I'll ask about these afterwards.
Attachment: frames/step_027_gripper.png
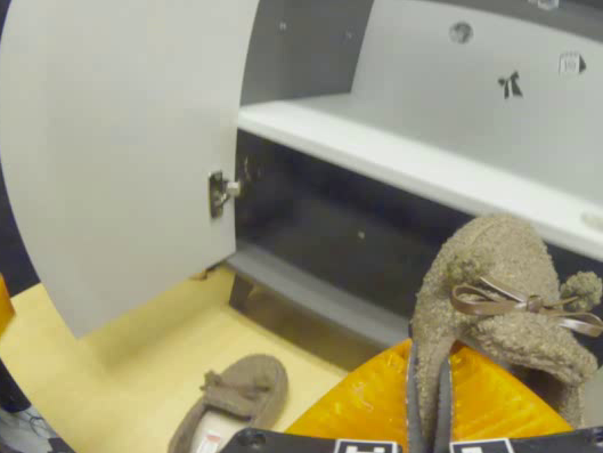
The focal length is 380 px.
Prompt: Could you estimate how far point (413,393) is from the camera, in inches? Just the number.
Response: 4.0

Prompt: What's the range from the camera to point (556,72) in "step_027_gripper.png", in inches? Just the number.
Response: 14.6

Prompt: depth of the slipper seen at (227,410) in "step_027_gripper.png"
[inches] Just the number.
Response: 13.0

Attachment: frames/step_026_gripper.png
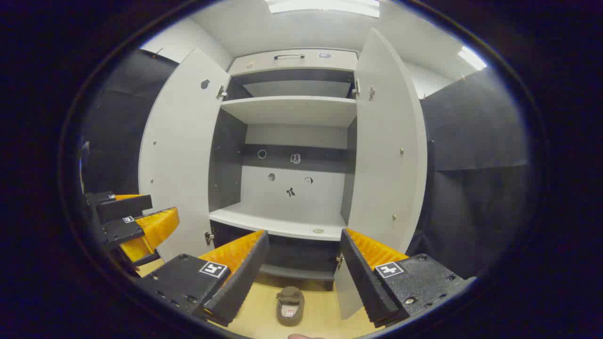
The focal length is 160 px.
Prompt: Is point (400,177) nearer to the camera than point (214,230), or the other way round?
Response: point (400,177)

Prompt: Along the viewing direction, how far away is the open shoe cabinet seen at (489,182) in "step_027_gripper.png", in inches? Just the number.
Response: 11.8

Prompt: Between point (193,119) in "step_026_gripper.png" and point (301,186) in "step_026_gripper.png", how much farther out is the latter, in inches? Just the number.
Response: 13.7

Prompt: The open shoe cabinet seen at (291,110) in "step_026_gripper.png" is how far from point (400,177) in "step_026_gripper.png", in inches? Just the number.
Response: 18.9

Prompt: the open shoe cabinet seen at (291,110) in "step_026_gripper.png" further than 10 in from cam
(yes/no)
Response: Yes.

